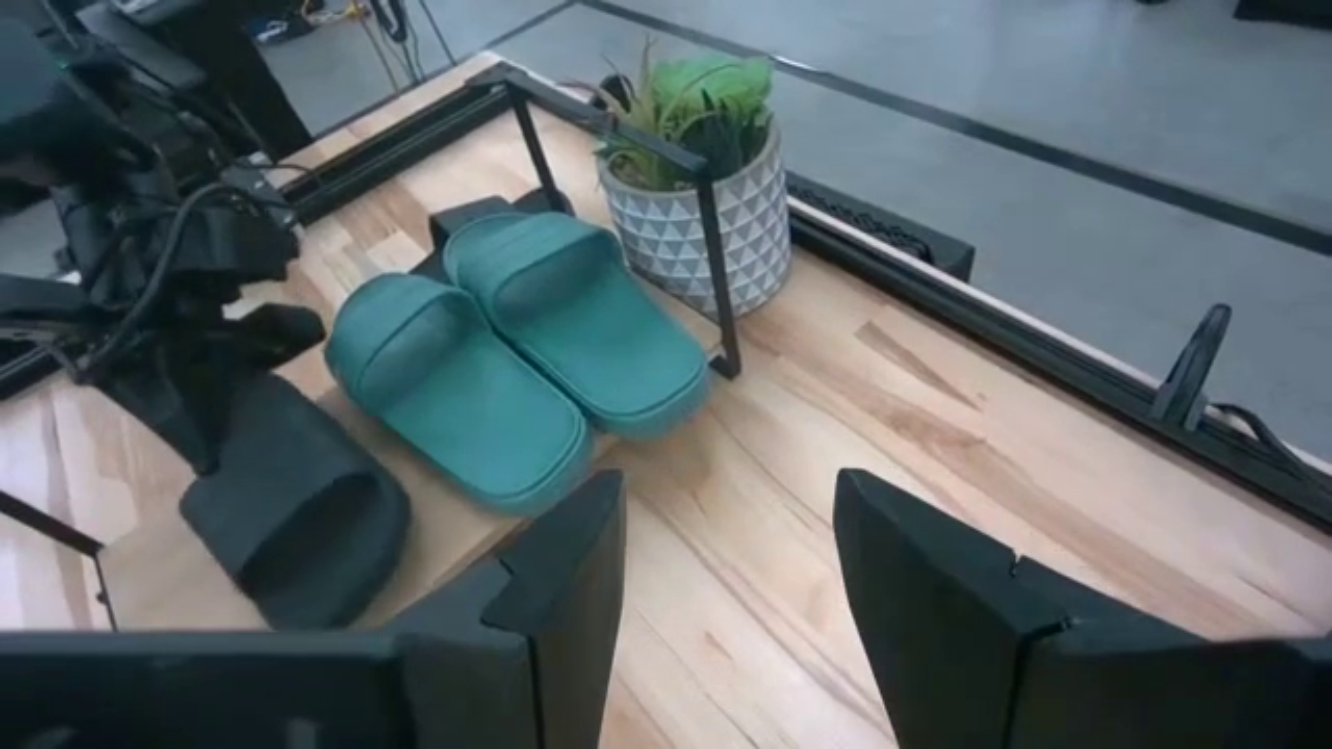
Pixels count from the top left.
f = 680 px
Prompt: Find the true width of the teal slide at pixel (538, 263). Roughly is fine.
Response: 9 cm

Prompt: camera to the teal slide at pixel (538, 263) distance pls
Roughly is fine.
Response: 45 cm

